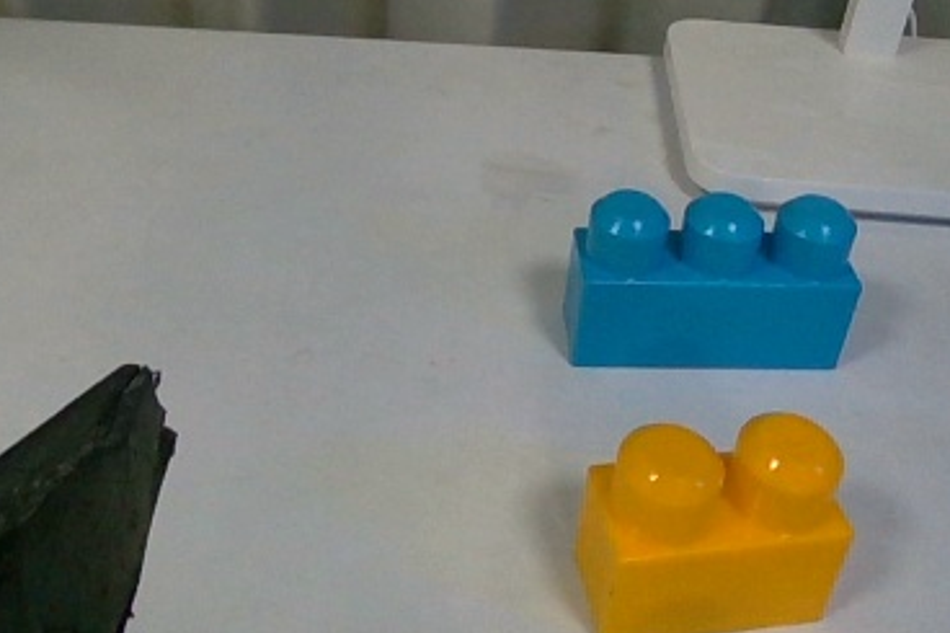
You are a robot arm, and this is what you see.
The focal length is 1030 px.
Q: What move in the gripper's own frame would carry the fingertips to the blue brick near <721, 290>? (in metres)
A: 0.071 m right / 0.130 m down / 0.210 m forward
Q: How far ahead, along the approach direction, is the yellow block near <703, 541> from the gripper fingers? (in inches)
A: about 4.1 in
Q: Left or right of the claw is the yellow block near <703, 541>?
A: right
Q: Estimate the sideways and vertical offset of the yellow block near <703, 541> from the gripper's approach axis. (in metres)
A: 0.045 m right / 0.133 m down
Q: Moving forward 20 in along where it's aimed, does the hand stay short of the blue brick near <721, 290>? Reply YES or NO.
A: NO
